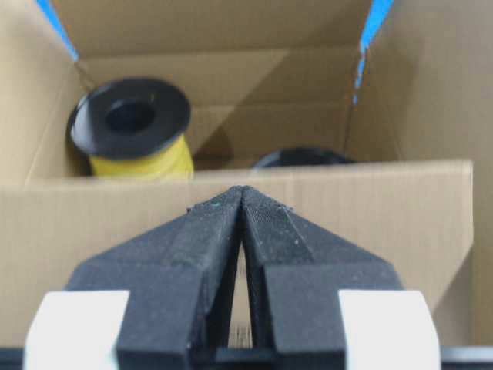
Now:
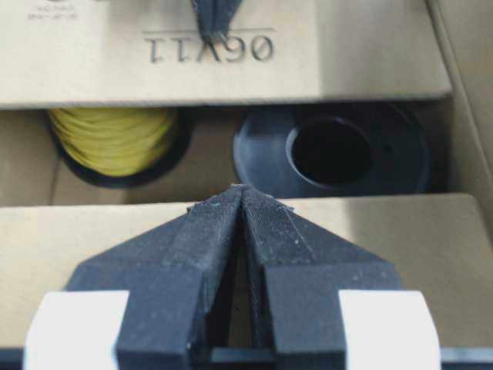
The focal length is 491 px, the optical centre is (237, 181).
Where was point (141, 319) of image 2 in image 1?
on the gripper
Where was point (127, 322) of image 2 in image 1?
on the gripper
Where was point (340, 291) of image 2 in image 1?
on the gripper
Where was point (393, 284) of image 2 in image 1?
on the gripper
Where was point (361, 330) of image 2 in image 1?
on the gripper
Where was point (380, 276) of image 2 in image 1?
on the gripper
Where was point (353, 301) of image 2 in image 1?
on the gripper
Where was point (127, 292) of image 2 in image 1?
on the gripper
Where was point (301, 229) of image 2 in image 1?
on the gripper
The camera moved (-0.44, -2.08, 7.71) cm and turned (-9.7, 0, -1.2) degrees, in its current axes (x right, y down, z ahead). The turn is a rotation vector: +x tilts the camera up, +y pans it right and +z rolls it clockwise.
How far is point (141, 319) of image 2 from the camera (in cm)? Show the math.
Same point in image 1: it moves with the camera, so can't triangulate
Depth ~ 6.7 cm
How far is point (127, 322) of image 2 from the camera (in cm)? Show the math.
Same point in image 1: it moves with the camera, so can't triangulate
Depth ~ 6.6 cm
